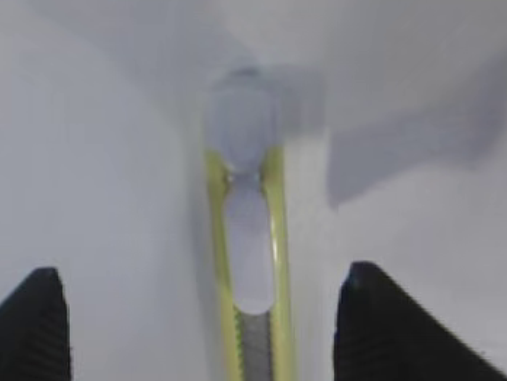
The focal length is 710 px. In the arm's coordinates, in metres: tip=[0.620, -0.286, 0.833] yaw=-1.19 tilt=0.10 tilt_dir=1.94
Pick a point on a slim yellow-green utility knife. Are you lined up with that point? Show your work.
Slim yellow-green utility knife: at (244, 128)
Going straight down, the gripper lands at: (205, 216)
Error right in the image ≈ 0.007 m
Error up in the image ≈ 0.019 m
Image right, in the arm's axes = (cos(yaw), sin(yaw)) = (cos(-1.19), sin(-1.19)) = (0.372, -0.928)
Image up, in the arm's axes = (-sin(yaw), cos(yaw)) = (0.928, 0.372)
Move = error right × image right + error up × image up = 0.007 × (0.372, -0.928) + 0.019 × (0.928, 0.372) = (0.020, 0.001) m
Goal = tip + move = (0.620, -0.286) + (0.020, 0.001) = (0.640, -0.285) m
Distance to move = √(0.020² + 0.001²) = 0.02002 m
Lined up (within 0.02 m)? 0.02002 ≥ 0.02, so no
